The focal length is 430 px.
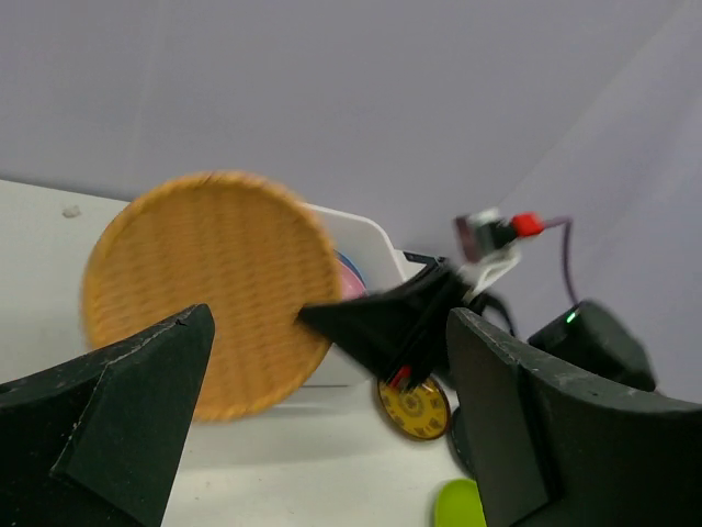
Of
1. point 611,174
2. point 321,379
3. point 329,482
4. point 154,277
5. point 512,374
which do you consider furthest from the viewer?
point 611,174

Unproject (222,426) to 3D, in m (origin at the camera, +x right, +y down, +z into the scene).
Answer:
(-0.162, 0.213, 0.576)

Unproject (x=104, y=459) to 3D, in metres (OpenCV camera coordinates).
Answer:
(-0.048, 0.039, 0.087)

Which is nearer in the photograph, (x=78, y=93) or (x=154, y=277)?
(x=154, y=277)

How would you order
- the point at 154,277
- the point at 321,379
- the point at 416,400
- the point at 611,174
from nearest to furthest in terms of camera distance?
the point at 154,277 → the point at 321,379 → the point at 416,400 → the point at 611,174

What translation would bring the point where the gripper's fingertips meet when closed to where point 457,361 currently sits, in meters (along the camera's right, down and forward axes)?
(0.042, 0.013, -0.014)

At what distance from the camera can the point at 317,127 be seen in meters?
0.764

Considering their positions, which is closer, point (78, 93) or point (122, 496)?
point (122, 496)

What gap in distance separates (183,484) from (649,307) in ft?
2.652

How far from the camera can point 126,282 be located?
0.297m

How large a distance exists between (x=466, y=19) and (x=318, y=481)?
2.416ft

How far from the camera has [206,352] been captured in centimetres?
14.9

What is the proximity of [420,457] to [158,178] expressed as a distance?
648 millimetres

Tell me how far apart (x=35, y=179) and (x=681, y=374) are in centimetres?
111.8

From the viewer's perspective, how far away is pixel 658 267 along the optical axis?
763 mm

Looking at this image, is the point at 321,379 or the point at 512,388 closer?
the point at 512,388

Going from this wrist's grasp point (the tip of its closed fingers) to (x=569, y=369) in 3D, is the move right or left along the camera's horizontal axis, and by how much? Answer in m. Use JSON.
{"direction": "right", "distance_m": 0.052}

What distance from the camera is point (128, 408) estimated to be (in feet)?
0.314

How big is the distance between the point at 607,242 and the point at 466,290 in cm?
68.3

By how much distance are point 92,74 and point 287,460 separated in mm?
602

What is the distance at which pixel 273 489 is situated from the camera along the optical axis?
553 mm

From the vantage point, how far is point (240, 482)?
1.769 ft

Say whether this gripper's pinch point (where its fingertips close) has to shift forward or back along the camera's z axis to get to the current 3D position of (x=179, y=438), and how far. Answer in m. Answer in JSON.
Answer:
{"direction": "back", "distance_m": 0.025}

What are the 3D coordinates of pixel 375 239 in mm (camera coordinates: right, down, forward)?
(59, -50, 775)

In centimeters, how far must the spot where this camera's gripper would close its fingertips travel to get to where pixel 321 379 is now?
52.2

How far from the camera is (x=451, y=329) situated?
14.6cm

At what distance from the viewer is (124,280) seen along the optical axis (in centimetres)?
29.6
